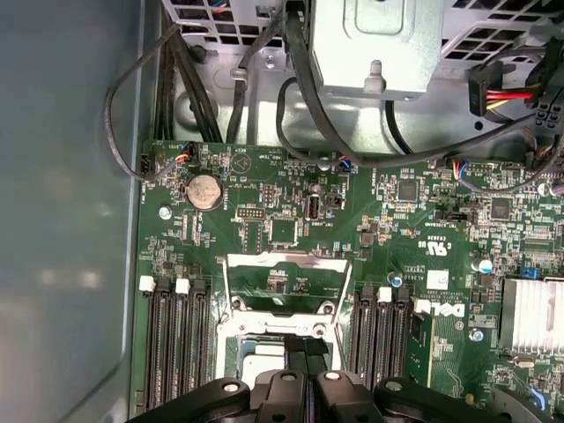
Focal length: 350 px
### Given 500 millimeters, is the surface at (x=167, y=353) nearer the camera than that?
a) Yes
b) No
a

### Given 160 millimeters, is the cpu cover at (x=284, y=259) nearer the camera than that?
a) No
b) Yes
a

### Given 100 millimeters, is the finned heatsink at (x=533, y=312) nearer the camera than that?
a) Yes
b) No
b

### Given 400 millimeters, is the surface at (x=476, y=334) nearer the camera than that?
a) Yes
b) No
a

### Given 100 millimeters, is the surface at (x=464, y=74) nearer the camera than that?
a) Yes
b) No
b

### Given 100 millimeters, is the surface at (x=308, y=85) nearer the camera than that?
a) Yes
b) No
b

